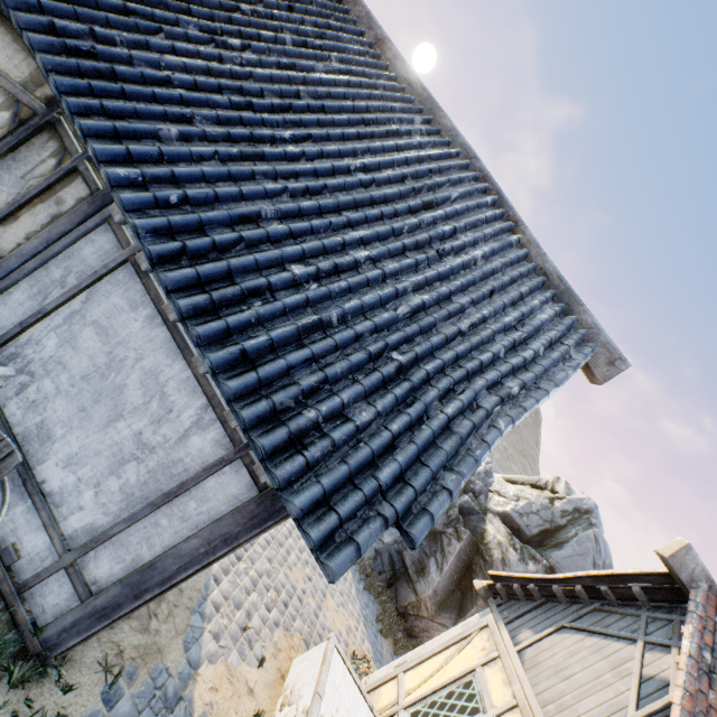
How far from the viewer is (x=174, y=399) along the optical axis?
9.98 ft

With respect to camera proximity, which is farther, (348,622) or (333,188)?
(348,622)

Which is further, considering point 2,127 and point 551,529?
point 551,529

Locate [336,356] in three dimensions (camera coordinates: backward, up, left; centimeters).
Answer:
(-249, 1, 15)

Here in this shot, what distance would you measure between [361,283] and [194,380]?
5.32 feet

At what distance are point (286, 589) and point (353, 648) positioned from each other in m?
2.43

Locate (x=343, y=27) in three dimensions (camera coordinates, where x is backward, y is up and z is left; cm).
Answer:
(-438, 404, 18)

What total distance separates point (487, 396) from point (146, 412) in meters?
2.91

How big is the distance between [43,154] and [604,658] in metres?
8.68

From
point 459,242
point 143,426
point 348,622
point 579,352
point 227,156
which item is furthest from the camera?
point 348,622

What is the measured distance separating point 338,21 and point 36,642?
7.15 m

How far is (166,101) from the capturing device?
2680 millimetres

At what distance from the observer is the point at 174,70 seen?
112 inches

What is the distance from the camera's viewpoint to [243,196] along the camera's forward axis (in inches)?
104

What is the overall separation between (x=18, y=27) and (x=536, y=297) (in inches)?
188

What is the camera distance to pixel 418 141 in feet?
13.2

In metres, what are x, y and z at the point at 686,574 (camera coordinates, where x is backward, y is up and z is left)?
(-4.59, -2.76, -4.20)

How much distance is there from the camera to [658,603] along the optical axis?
16.5 feet

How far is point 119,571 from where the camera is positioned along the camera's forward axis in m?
3.01

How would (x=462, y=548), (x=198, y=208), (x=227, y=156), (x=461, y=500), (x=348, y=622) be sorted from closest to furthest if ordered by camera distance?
(x=198, y=208) < (x=227, y=156) < (x=348, y=622) < (x=462, y=548) < (x=461, y=500)

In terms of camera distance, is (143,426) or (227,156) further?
(143,426)

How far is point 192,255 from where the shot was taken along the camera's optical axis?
2.26m

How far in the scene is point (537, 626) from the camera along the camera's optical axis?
19.2ft
